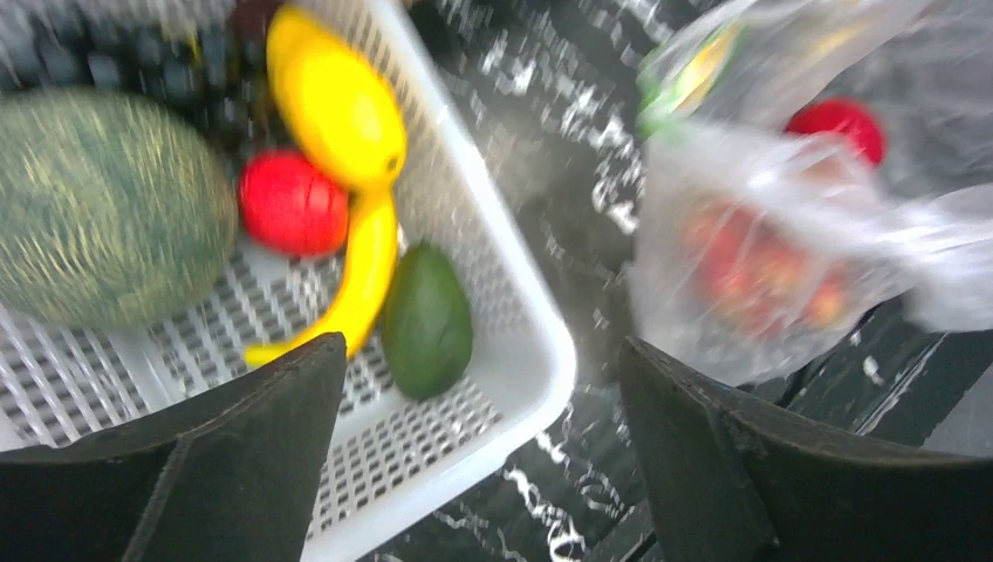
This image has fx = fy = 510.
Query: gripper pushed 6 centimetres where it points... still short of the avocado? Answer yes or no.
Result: Yes.
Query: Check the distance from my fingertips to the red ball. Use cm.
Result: 18.6 centimetres.
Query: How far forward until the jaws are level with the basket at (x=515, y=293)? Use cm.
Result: 9.1 centimetres.
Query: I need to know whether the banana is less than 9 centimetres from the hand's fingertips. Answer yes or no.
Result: No.
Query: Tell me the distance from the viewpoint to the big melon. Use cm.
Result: 21.8 centimetres.
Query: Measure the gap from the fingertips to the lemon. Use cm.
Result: 18.1 centimetres.
